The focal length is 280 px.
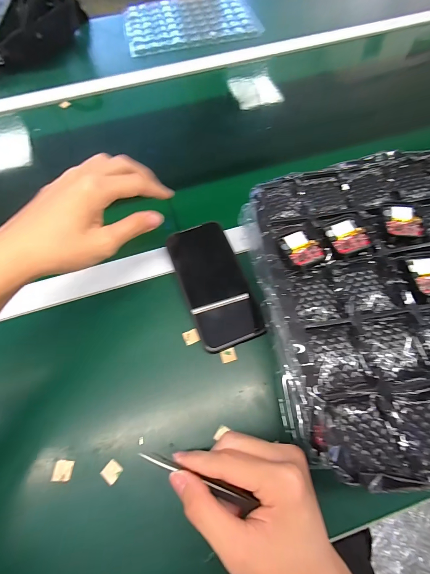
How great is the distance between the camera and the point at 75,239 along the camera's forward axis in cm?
23.2

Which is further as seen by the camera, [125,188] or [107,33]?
[107,33]

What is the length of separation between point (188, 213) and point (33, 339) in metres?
0.254

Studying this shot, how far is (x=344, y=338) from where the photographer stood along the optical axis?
8.92 inches

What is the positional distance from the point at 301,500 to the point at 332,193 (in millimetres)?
280

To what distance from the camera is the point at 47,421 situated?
31.3cm

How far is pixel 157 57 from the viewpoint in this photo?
610 millimetres

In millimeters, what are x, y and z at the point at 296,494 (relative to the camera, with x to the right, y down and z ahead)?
(55, 140, 186)

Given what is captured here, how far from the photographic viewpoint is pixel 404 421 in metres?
0.200

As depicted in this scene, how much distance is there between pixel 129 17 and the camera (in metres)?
0.672

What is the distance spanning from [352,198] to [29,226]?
0.307 meters

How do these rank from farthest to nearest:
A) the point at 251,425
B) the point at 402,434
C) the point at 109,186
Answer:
the point at 251,425 → the point at 109,186 → the point at 402,434

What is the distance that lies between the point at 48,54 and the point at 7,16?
0.092 m

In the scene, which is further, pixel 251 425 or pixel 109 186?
pixel 251 425

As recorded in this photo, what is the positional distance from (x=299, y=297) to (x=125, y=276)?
0.216 m

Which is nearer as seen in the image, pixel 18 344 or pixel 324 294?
pixel 324 294

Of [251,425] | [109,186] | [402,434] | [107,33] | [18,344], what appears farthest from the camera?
[107,33]

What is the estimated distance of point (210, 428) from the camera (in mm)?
279

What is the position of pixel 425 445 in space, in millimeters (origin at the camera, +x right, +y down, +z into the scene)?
(148, 112, 193)

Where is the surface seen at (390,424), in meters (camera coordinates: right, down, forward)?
(0.127, 0.099, 0.199)

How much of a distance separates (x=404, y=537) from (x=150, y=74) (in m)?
1.306

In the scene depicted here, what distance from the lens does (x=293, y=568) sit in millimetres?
177

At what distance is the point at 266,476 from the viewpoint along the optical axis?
196mm
